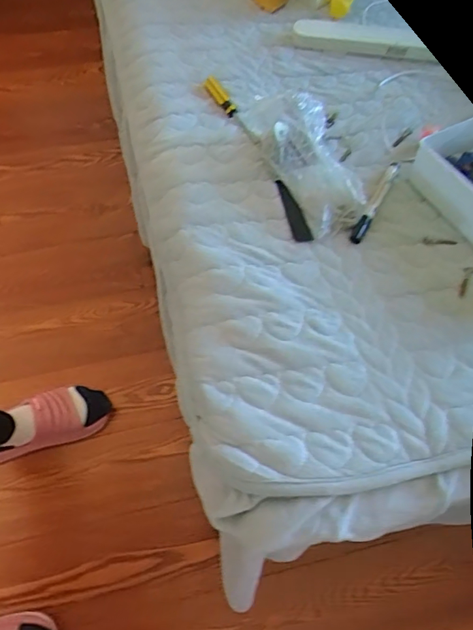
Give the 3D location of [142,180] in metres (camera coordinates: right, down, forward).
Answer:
(-0.128, -0.182, 0.657)

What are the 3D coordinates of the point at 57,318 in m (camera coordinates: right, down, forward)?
(-0.370, 0.007, 1.002)

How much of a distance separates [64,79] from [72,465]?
0.941 meters

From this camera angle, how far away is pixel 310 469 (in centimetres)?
43.1

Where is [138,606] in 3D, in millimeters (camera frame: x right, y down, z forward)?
(-159, 474, 790)

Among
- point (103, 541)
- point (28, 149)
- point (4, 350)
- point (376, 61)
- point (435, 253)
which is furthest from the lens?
point (28, 149)

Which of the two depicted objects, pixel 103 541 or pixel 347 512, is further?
pixel 103 541

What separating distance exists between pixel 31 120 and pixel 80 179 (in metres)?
0.230

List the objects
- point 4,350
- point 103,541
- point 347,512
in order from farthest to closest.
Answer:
point 4,350, point 103,541, point 347,512

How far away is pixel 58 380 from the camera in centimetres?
94.3

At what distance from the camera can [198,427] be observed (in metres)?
0.480

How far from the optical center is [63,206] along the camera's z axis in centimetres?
113.9

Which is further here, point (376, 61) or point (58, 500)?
point (58, 500)

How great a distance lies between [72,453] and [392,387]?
636mm

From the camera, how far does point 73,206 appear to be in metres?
1.143

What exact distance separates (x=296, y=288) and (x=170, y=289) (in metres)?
0.149

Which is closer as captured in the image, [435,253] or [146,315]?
[435,253]

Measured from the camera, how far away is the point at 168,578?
810mm

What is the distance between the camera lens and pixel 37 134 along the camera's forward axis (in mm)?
1222

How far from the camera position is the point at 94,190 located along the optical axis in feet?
3.791

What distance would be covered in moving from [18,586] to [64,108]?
41.78 inches

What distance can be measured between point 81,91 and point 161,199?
2.599 feet

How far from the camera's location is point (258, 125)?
2.155 ft
